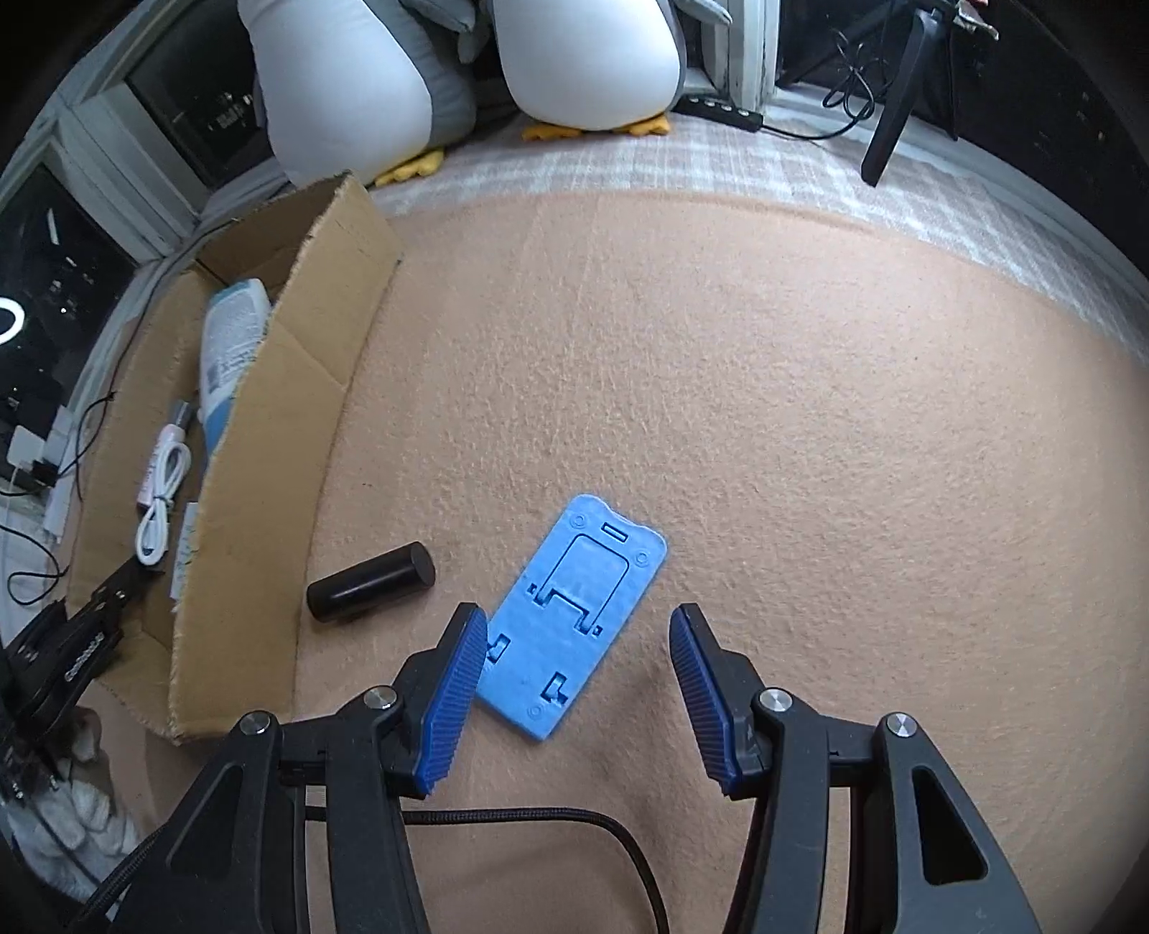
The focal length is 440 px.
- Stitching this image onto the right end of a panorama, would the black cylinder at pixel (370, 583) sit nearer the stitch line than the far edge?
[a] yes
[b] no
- [a] yes
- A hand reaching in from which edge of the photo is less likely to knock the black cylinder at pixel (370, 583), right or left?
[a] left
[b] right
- [b] right
